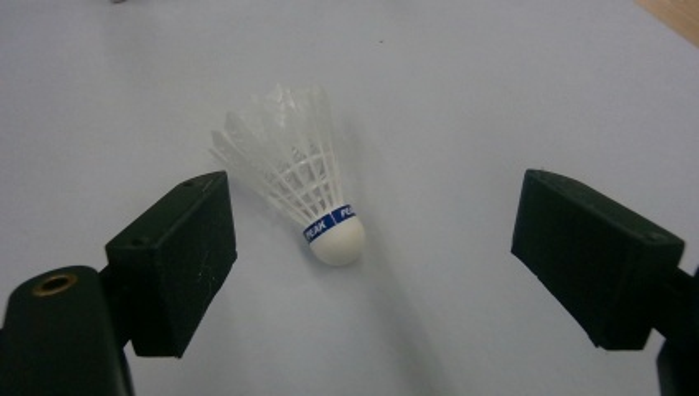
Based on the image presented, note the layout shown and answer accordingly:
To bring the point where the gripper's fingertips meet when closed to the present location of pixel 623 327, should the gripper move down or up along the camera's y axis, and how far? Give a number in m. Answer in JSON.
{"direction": "down", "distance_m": 0.020}

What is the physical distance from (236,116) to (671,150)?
246mm

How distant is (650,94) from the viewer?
0.761ft

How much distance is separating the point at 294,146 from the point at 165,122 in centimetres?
10.8

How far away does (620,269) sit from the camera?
0.070 m

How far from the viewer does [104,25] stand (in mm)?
258

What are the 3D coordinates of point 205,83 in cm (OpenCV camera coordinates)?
(-9.3, -7.4, 23.2)

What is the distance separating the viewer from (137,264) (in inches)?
2.60

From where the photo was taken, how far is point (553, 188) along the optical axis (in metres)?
0.086

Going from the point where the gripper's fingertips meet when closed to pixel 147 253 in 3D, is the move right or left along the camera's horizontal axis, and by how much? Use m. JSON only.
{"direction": "left", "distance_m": 0.046}

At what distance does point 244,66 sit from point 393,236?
153 millimetres

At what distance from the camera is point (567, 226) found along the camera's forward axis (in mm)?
82

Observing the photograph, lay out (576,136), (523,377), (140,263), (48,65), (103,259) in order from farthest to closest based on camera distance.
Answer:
(48,65)
(576,136)
(103,259)
(523,377)
(140,263)

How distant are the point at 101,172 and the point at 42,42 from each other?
0.429 ft

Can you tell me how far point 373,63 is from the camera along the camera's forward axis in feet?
0.799

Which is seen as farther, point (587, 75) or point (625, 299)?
point (587, 75)

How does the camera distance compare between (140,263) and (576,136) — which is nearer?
(140,263)

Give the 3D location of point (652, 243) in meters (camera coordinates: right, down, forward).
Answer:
(0.056, 0.008, 0.066)

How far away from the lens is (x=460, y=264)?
17.6 centimetres

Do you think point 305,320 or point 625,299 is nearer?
point 625,299

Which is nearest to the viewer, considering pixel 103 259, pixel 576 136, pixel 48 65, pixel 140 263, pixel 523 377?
pixel 140 263

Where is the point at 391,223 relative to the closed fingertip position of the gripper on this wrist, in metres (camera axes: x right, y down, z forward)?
(0.013, 0.007, 0.074)

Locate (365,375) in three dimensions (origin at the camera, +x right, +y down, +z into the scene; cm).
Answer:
(0.7, 7.5, 15.2)

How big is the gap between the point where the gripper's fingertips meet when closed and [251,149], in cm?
7.1

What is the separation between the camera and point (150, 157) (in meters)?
0.204

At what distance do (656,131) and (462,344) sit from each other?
18.4cm

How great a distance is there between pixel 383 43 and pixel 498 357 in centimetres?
20.7
